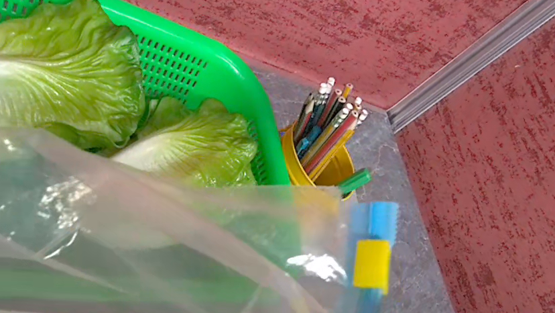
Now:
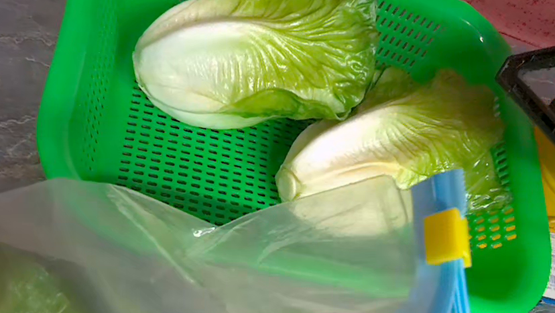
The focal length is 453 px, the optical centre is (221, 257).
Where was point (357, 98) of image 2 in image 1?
[132, 128]
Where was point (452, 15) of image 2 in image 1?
[210, 52]
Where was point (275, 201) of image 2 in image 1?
hidden
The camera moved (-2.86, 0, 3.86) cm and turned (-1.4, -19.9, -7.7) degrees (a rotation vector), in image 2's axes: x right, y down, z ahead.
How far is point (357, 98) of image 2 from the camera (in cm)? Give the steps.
In image 1: (132, 128)
Lens distortion: small, but non-square pixels can throw off triangulation
Estimated depth ~ 32.9 cm
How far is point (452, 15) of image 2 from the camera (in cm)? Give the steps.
In image 1: (210, 52)
Lens distortion: small, but non-square pixels can throw off triangulation
Estimated depth ~ 39.8 cm
